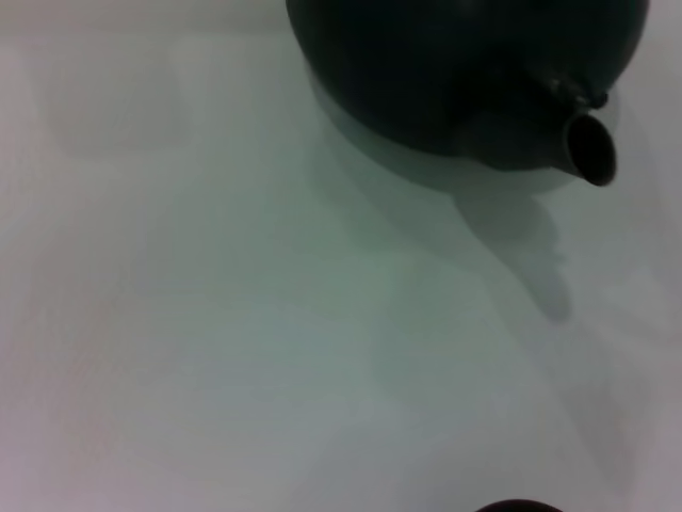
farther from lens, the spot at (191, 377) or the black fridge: Black fridge not found.
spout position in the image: (588, 149)
